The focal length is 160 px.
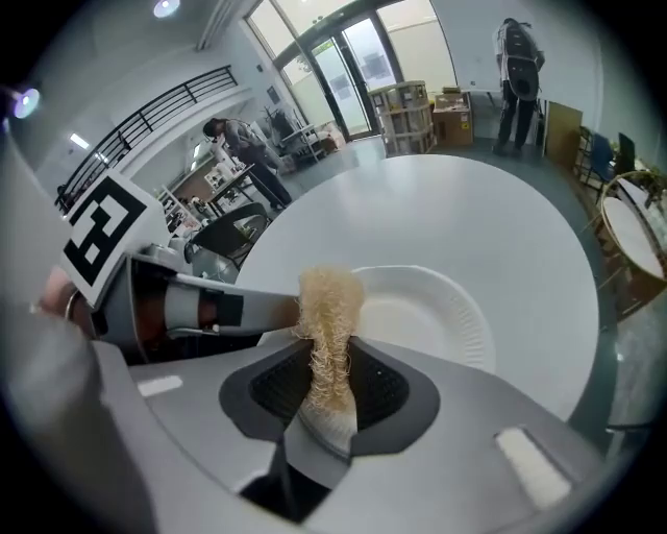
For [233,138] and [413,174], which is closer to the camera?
[413,174]

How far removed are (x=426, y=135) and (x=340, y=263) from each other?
248.5cm

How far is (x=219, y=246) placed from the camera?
913 millimetres

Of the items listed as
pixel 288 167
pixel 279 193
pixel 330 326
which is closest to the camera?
pixel 330 326

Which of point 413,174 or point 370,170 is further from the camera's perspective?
point 370,170

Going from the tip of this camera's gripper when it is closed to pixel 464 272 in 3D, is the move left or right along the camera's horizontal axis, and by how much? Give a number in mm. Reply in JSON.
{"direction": "right", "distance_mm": 133}

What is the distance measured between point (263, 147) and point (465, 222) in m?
2.496

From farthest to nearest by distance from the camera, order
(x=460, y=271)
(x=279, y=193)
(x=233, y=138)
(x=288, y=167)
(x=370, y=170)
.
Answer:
1. (x=288, y=167)
2. (x=279, y=193)
3. (x=233, y=138)
4. (x=370, y=170)
5. (x=460, y=271)

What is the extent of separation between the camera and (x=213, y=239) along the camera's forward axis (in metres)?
0.845

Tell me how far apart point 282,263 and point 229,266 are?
2256mm

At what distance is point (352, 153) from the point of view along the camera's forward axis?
8.921 ft

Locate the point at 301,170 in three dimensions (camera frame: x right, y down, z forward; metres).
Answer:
(-0.720, -2.118, 3.302)

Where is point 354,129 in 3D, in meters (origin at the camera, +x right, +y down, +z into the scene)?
(0.541, -3.280, 3.208)

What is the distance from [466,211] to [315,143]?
13.544 feet

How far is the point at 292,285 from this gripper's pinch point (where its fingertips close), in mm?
121

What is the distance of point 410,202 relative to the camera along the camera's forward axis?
0.683ft

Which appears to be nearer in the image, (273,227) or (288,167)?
(273,227)

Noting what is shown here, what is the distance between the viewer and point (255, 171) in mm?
1855

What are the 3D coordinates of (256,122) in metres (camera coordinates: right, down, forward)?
(-2.240, -4.123, 3.462)

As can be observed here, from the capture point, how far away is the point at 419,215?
0.189 meters

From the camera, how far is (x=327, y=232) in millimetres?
247

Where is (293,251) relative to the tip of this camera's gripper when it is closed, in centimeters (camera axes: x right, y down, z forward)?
(-5.8, -7.0, 14.8)

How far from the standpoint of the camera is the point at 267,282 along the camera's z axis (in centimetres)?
23.7

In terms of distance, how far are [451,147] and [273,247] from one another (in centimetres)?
270.3

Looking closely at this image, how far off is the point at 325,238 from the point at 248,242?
1009 mm

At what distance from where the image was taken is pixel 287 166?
3703mm
